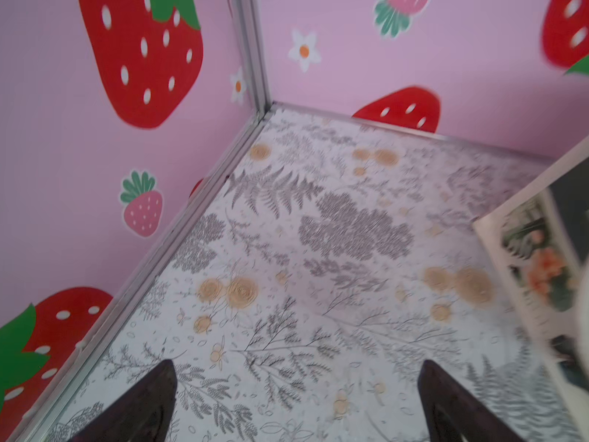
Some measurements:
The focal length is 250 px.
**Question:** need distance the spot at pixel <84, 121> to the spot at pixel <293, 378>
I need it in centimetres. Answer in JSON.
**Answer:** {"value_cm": 34.0}

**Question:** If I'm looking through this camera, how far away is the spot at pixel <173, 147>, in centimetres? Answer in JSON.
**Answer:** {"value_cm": 38.3}

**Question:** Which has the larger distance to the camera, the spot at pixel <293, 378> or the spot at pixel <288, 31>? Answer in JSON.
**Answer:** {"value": "spot at pixel <288, 31>"}

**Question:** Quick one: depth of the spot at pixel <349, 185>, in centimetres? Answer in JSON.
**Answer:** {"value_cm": 39.3}

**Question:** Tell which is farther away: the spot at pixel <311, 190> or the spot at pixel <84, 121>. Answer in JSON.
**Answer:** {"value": "spot at pixel <311, 190>"}

